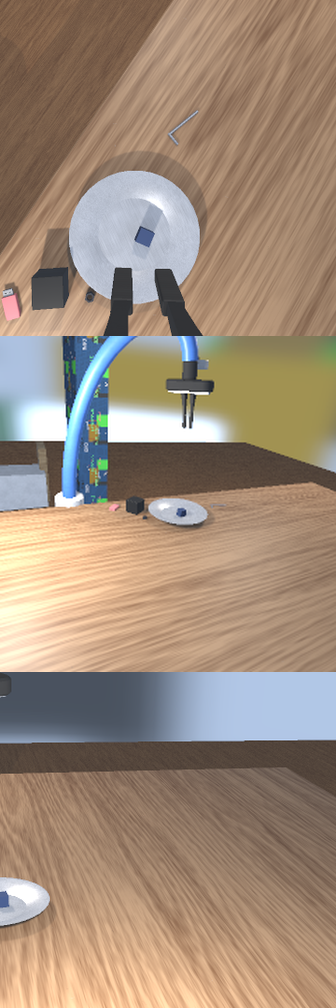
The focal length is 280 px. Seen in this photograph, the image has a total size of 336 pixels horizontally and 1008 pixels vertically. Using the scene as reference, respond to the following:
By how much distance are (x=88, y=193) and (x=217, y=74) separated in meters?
0.284

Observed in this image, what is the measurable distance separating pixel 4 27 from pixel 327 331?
1.439m

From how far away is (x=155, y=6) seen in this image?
49.39 inches

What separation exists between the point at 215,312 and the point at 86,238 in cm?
22.8

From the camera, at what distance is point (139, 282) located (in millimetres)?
410

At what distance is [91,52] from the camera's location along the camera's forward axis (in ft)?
3.880

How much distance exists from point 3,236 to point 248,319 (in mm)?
1001

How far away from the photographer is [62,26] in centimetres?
116.5

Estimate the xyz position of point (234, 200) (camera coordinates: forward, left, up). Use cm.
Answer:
(45.9, -10.2, -5.1)

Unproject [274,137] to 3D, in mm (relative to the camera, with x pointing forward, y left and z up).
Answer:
(480, -171, 49)

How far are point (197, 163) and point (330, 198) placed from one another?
224mm

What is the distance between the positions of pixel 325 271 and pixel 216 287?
0.177 m

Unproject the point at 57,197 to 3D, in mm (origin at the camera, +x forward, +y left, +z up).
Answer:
(405, 169, -45)

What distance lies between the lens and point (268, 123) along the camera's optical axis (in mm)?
480

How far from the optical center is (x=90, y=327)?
401mm

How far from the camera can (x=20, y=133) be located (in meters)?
1.098

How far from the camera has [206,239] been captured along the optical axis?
1.461 ft

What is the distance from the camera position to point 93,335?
0.401 meters
